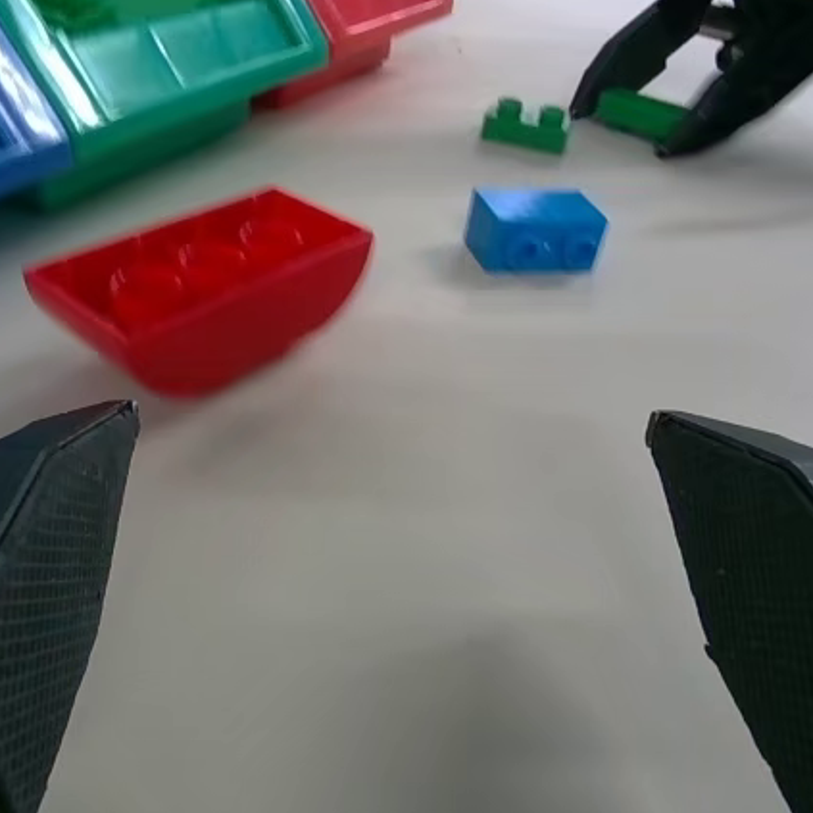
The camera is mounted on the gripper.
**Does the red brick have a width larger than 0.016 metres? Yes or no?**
Yes.

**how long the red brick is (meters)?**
Roughly 0.062 metres at its longest.

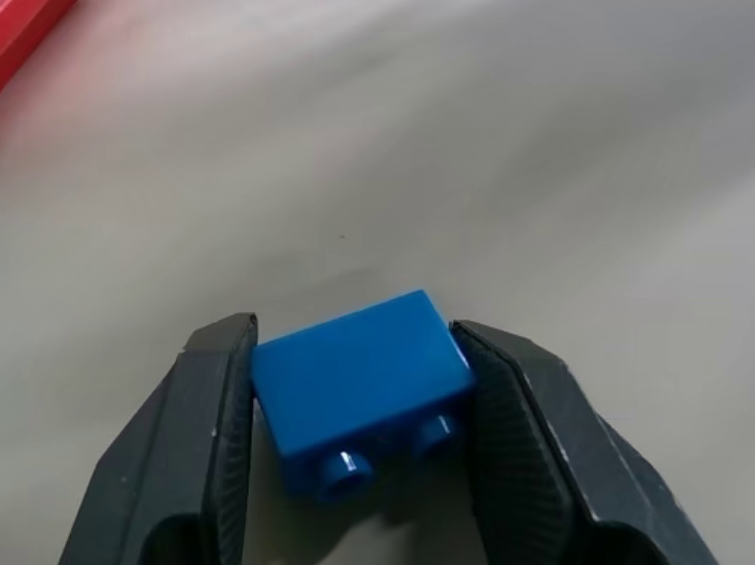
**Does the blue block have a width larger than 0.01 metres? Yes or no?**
Yes.

